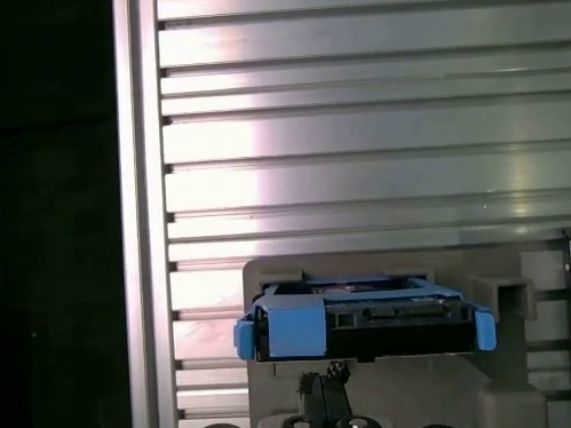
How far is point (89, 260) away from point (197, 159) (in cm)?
91.3

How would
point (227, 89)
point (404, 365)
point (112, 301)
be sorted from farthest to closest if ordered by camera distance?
point (112, 301) > point (227, 89) > point (404, 365)

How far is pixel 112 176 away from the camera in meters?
1.165

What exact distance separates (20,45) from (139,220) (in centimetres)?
112.2

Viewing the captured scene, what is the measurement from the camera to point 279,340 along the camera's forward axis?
20.5 cm

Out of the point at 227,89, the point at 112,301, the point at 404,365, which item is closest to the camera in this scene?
the point at 404,365

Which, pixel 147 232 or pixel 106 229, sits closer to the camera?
pixel 147 232

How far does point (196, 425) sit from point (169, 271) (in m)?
0.126

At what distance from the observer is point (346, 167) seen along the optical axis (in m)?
0.364

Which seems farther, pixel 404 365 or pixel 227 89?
pixel 227 89

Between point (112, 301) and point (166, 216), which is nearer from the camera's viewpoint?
point (166, 216)

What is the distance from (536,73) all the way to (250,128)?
0.769ft

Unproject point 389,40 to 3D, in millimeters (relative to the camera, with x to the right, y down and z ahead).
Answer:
(84, -140, 364)

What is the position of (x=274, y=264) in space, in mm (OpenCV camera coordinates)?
(-9, 40, 357)

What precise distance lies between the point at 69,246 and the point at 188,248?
0.932 meters

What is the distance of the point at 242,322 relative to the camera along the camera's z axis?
20.4 centimetres

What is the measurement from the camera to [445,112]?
1.185ft

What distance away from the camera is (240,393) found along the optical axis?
14.21 inches

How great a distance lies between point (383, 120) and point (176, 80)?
0.172 meters

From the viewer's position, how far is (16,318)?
3.838 ft

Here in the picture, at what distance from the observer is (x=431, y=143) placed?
361mm

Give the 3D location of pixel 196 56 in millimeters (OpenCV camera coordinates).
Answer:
(-73, -129, 373)

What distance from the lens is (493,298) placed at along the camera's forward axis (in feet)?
1.014
